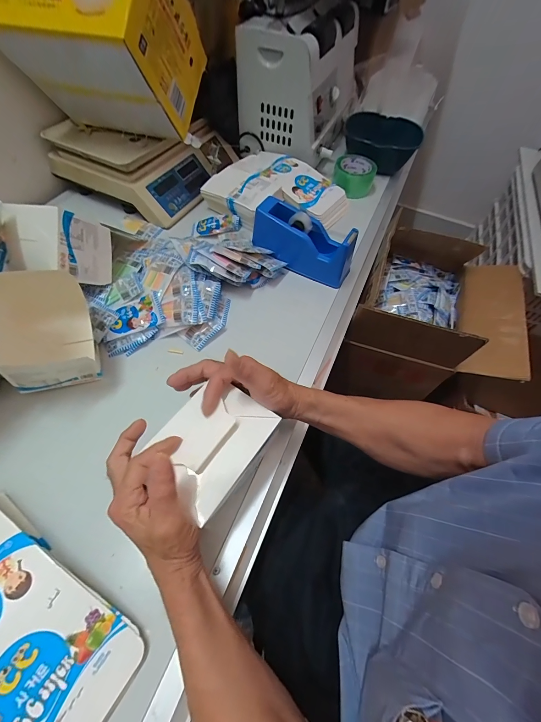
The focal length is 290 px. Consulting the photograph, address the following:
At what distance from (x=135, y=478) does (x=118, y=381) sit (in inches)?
8.53

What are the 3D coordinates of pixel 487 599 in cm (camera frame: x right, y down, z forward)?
(13.4, 14.8, 18.1)

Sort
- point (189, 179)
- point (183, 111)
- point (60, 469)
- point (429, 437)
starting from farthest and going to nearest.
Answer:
1. point (189, 179)
2. point (183, 111)
3. point (60, 469)
4. point (429, 437)

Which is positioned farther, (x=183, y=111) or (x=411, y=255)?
(x=411, y=255)

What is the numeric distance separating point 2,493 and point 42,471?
0.137 feet

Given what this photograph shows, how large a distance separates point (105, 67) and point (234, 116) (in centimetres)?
31.5

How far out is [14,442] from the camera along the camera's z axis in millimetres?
396

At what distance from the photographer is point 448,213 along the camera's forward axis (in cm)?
202.5

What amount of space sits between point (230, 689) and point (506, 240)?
1249 millimetres

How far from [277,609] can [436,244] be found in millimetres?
879

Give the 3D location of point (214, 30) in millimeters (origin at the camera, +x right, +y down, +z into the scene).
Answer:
(-119, -700, 617)

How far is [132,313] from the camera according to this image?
0.487 m

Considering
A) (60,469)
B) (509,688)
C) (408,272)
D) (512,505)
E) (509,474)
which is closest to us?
(509,688)

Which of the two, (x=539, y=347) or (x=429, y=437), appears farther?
(x=539, y=347)

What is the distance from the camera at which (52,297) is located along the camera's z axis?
1.446 feet

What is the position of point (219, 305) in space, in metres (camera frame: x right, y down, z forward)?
(-0.093, -0.101, 0.528)

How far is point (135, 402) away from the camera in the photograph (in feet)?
1.451

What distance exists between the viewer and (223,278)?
0.522 meters

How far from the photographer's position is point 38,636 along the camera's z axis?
0.278 meters

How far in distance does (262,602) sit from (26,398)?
0.462 meters

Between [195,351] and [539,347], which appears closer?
[195,351]

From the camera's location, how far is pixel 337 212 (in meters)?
0.734

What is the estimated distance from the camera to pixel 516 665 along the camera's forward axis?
6.02 inches
